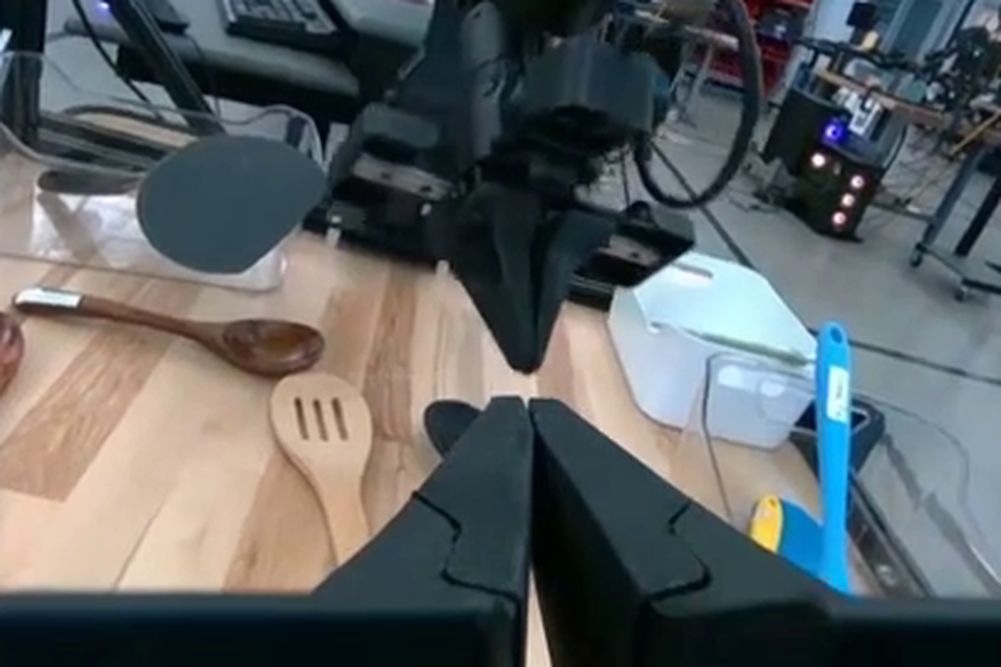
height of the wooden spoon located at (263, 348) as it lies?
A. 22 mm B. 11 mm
A
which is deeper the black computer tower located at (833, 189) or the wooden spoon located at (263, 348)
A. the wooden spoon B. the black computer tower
B
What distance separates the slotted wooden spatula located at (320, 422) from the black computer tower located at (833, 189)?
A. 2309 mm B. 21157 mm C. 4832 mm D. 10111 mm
C
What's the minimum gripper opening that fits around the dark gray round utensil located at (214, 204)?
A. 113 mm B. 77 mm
A
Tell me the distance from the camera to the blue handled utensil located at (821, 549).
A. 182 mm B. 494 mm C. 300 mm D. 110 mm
B
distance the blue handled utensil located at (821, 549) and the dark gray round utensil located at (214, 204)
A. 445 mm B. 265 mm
A
